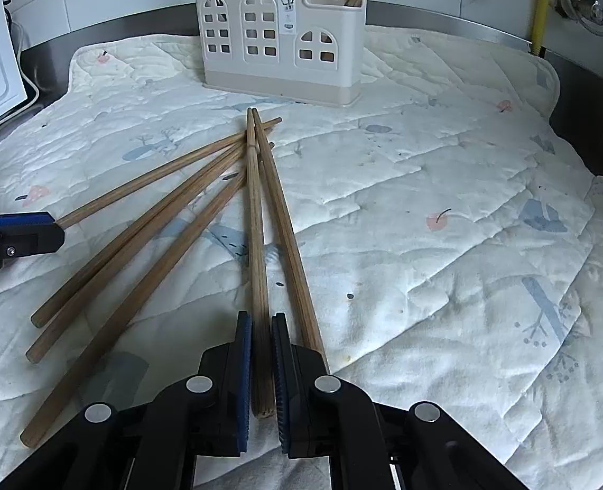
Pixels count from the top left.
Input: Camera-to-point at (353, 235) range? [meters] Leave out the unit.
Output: 0.172
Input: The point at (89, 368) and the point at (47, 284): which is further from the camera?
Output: point at (47, 284)
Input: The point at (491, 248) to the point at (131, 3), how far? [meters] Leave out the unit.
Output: 0.583
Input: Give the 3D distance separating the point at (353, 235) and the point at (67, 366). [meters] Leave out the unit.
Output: 0.154
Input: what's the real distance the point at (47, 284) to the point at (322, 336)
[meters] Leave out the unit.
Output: 0.147
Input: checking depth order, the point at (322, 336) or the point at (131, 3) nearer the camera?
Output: point at (322, 336)
